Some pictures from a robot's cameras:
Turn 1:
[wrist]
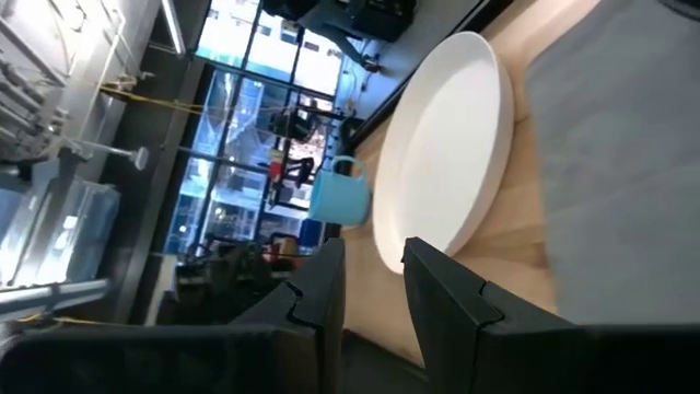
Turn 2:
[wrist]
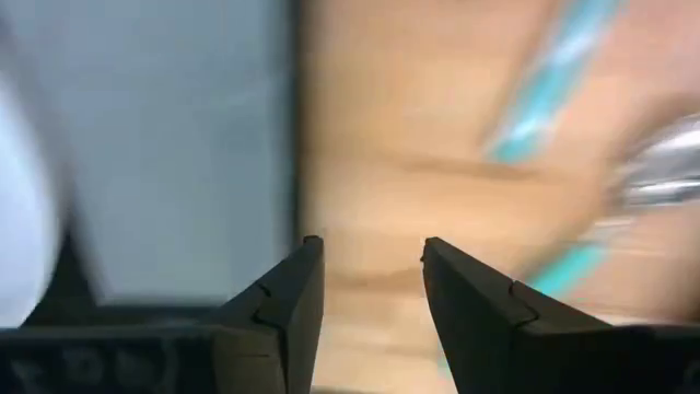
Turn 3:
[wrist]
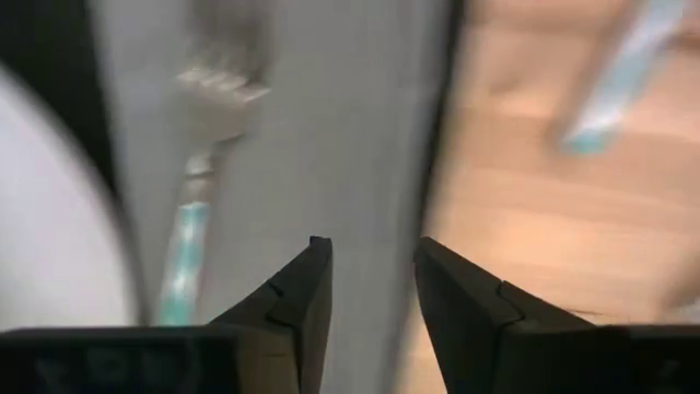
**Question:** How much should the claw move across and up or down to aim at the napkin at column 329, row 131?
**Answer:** 1.9cm to the left and 2.9cm up.

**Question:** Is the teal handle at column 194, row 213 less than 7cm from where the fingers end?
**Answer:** No.

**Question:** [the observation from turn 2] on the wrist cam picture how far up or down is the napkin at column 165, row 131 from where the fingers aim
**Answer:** 2.6cm up.

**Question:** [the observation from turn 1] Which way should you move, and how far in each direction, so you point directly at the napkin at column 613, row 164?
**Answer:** 13.9cm to the right and 0.2cm up.

